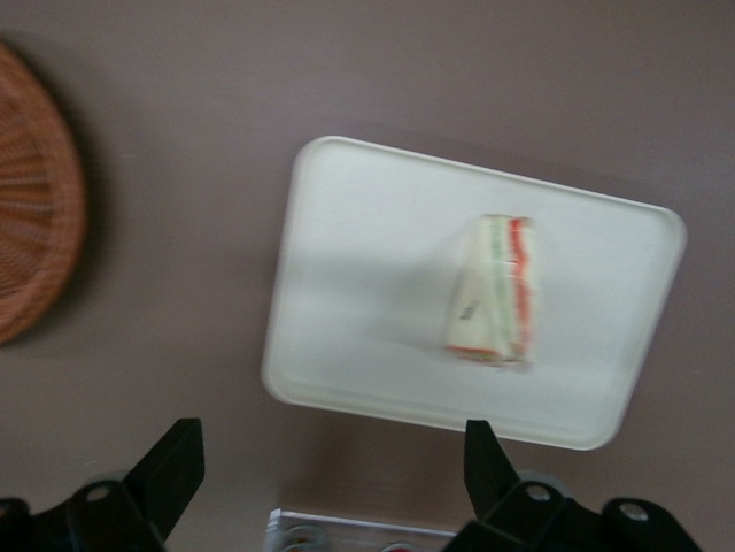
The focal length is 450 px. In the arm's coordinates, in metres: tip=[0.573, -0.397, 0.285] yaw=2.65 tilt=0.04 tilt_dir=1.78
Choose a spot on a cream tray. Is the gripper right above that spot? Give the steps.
Cream tray: pixel (368, 254)
Spot straight below the gripper: (348, 280)
Gap right in the image ≈ 0.019 m
Gap up in the image ≈ 0.025 m
Image right, in the arm's axes = (cos(yaw), sin(yaw)) = (cos(2.65), sin(2.65)) = (-0.882, 0.472)
Image up, in the arm's axes = (-sin(yaw), cos(yaw)) = (-0.472, -0.882)
Move = gap right × image right + gap up × image up = 0.019 × (-0.882, 0.472) + 0.025 × (-0.472, -0.882) = (-0.029, -0.013) m
Target = tip + move = (0.573, -0.397) + (-0.029, -0.013) = (0.544, -0.410) m
Distance to move = √((-0.029)² + (-0.013)²) = 0.032 m
Lined up (within 0.02 m)? 0.032 ≥ 0.02, so no
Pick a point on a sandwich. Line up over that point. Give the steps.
Sandwich: pixel (496, 293)
Spot straight below the gripper: (348, 280)
Gap right in the image ≈ 0.145 m
Gap up in the image ≈ -0.015 m
Image right, in the arm's axes = (cos(yaw), sin(yaw)) = (cos(2.65), sin(2.65)) = (-0.882, 0.472)
Image up, in the arm's axes = (-sin(yaw), cos(yaw)) = (-0.472, -0.882)
Move = gap right × image right + gap up × image up = 0.145 × (-0.882, 0.472) + (-0.015) × (-0.472, -0.882) = (-0.121, 0.082) m
Target = tip + move = (0.573, -0.397) + (-0.121, 0.082) = (0.452, -0.315) m
Distance to move = √((-0.121)² + 0.082²) = 0.146 m
Already lined up (within 0.02 m)? 0.146 ≥ 0.02, so no
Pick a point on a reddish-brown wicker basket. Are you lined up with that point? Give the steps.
Reddish-brown wicker basket: pixel (29, 196)
Spot straight below the gripper: (348, 280)
Gap right in the image ≈ -0.285 m
Gap up in the image ≈ 0.083 m
Image right, in the arm's axes = (cos(yaw), sin(yaw)) = (cos(2.65), sin(2.65)) = (-0.882, 0.472)
Image up, in the arm's axes = (-sin(yaw), cos(yaw)) = (-0.472, -0.882)
Move = gap right × image right + gap up × image up = -0.285 × (-0.882, 0.472) + 0.083 × (-0.472, -0.882) = (0.212, -0.208) m
Target = tip + move = (0.573, -0.397) + (0.212, -0.208) = (0.785, -0.605) m
Distance to move = √(0.212² + (-0.208)²) = 0.297 m
Lined up (within 0.02 m)? 0.297 ≥ 0.02, so no
